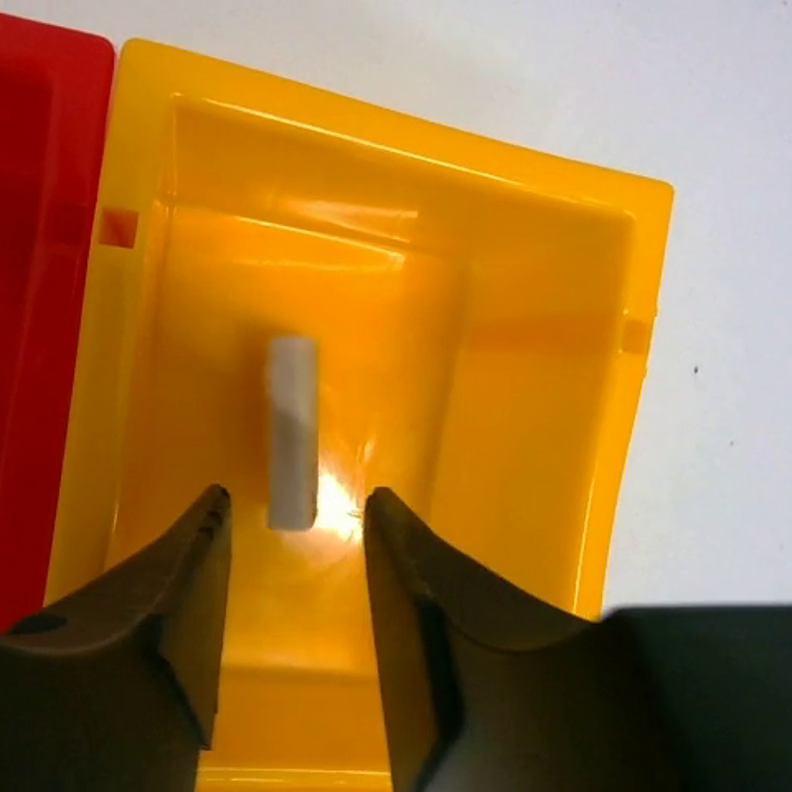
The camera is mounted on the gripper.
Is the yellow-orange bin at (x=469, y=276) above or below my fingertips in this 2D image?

Above.

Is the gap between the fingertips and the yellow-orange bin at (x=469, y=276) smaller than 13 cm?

Yes.

